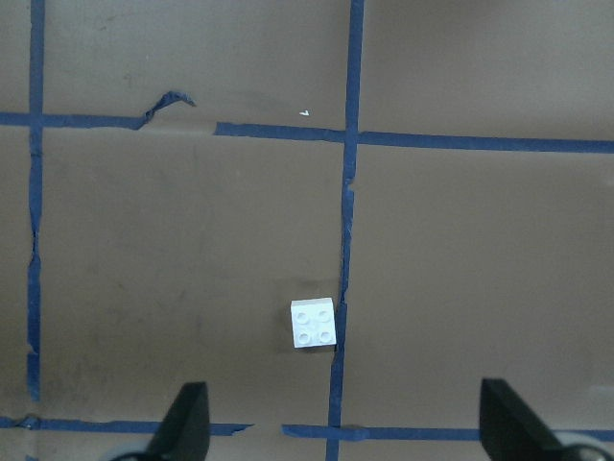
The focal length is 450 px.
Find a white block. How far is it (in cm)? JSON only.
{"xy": [312, 314], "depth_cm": 33.8}
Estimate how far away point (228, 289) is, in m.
0.350
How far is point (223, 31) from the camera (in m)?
0.337
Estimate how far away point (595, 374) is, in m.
0.365
